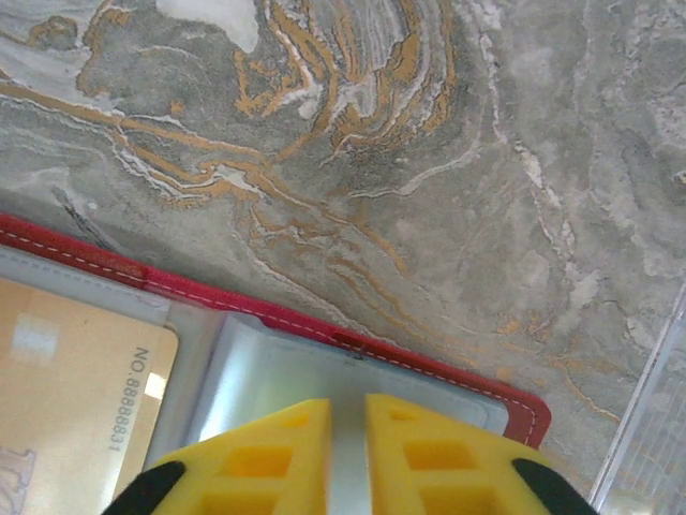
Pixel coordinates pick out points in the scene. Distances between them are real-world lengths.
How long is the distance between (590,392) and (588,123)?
0.065m

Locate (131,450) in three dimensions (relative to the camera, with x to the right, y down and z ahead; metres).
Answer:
(-0.048, 0.043, 0.093)

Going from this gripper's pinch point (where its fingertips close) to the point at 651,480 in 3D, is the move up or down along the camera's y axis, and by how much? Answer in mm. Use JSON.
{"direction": "down", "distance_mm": 23}

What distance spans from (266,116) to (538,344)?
8.3cm

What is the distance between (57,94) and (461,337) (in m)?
0.104

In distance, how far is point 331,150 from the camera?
9.2 cm

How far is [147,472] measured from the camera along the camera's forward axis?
0.063 m

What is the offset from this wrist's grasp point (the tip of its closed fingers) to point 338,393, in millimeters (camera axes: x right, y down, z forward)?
(-2, -4, 2)

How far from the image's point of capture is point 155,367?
92 millimetres

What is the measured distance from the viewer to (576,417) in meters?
0.105

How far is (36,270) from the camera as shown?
8.7 cm

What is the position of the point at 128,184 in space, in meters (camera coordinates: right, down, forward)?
(-0.048, -0.016, 0.091)

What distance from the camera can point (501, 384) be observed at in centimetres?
10.2

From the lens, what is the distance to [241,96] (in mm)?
89

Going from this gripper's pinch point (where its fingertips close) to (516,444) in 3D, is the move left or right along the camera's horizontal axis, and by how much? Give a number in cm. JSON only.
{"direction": "right", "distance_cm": 2.7}

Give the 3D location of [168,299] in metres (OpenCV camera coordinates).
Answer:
(-0.039, 0.009, 0.093)

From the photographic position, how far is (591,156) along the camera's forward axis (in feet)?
0.307

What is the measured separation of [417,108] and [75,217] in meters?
0.079

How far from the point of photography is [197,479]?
2.38 inches

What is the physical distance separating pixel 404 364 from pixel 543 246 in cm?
4.3

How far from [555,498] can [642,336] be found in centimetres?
6.7

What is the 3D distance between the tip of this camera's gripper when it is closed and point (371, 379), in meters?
0.010
